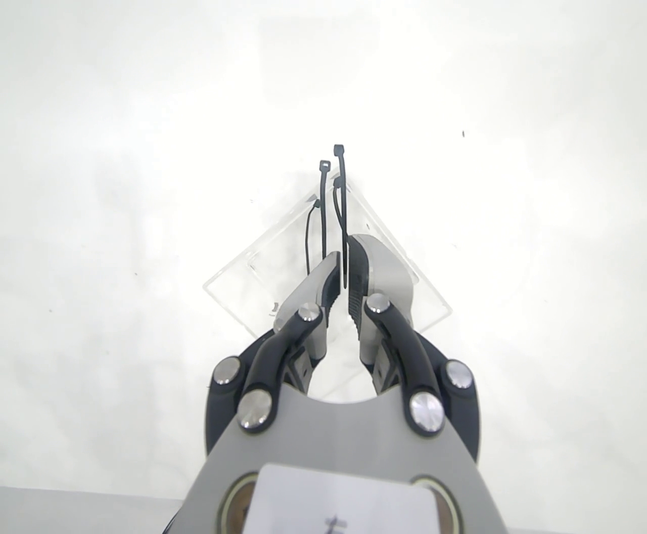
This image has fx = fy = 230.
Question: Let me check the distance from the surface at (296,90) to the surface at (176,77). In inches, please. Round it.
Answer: 3 in.

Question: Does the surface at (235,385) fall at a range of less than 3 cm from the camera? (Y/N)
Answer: N.

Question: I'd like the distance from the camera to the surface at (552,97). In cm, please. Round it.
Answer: 12 cm.

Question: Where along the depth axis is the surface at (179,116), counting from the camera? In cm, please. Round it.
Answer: 13 cm.

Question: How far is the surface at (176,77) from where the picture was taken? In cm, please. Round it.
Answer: 13 cm.

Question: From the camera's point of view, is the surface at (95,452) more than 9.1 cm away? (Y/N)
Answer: Y.

